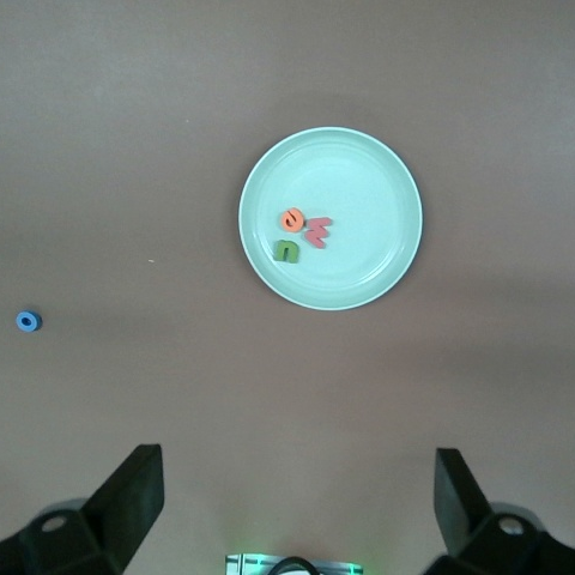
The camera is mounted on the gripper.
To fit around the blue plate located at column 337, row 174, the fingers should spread 19.8 centimetres.
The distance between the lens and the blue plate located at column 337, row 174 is 50.7 centimetres.
